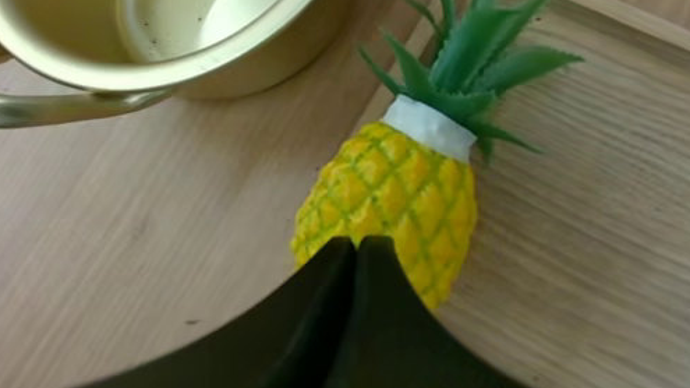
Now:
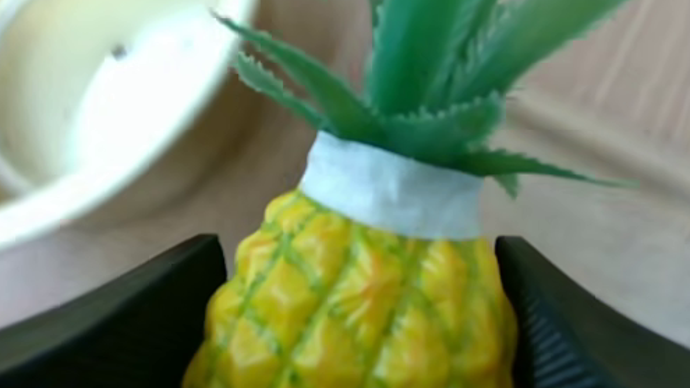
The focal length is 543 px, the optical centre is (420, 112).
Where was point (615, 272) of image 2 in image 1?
[643, 125]
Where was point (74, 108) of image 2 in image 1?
[206, 12]
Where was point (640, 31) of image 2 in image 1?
out of view
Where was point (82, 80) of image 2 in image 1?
out of view
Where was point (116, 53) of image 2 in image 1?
out of view
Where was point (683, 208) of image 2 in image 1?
out of view
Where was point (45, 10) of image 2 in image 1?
out of view
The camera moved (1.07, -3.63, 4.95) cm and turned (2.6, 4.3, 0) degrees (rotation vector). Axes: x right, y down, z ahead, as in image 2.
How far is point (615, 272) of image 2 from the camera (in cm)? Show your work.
In image 1: (643, 125)
Lens distortion: small
Without the rotation = (643, 125) rotated by (-2.6, -4.3, 0) degrees = (597, 149)
Parallax in y = 149 - 272 = -123 px
Pixels from centre = 149 - 112 = 37 px
Depth = (focal length × move down - pixels from centre × move ahead) / parallax = (543 × (-3.63) - 37 × 4.95) / (-123) = (-1971.09 - 183.15) / (-123) = -2154.24 / (-123) = 17.5 cm
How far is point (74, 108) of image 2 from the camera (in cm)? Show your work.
In image 1: (206, 12)
Lens distortion: small
Without the rotation = (206, 12) rotated by (-2.6, -4.3, 0) degrees = (159, 34)
Parallax in x = 159 - 74 = 85 px
Pixels from centre = 159 - 420 = -261 px
Depth = (focal length × move right - pixels from centre × move ahead) / parallax = (543 × 1.07 - (-261) × 4.95) / 85 = (581.01 - (-1291.95)) / 85 = 1872.96 / 85 = 22.0 cm
